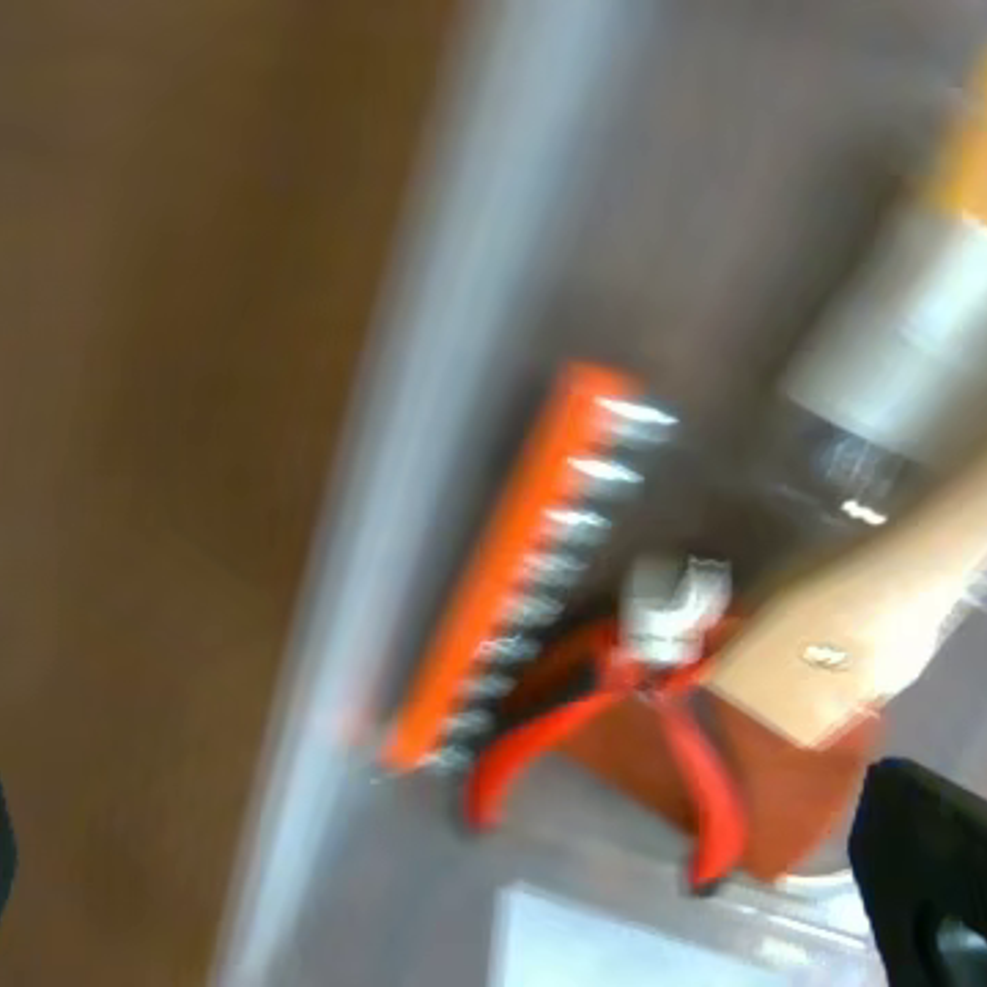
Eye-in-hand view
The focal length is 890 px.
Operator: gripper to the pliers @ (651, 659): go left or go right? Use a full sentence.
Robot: The lateral correction needed for the pliers @ (651, 659) is to the right.
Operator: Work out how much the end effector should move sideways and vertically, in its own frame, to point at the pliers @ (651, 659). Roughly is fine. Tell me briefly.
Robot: Go 0.05 m right and 0.06 m down.
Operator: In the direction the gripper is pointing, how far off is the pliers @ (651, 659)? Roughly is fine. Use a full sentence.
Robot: The forward offset of the pliers @ (651, 659) from the gripper's fingertips along the gripper's axis is 0.11 m.
